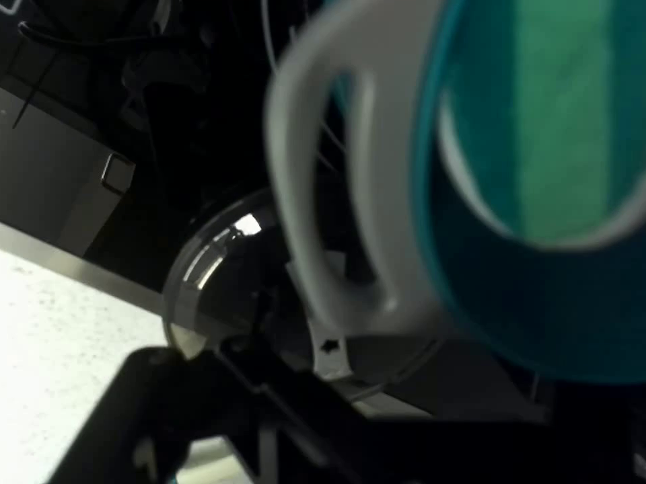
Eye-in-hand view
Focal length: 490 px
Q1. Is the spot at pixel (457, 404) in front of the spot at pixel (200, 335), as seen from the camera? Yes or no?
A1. no

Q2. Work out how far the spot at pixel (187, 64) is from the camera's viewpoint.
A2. 12.4 cm

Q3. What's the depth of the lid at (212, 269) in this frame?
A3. 15.7 cm

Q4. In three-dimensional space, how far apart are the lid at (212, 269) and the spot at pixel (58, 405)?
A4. 10.1 cm

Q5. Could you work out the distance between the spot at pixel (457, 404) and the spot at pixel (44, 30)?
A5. 22.5 cm

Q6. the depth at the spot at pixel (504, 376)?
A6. 23.8 cm

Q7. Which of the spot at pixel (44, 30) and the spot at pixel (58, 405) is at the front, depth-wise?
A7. the spot at pixel (44, 30)

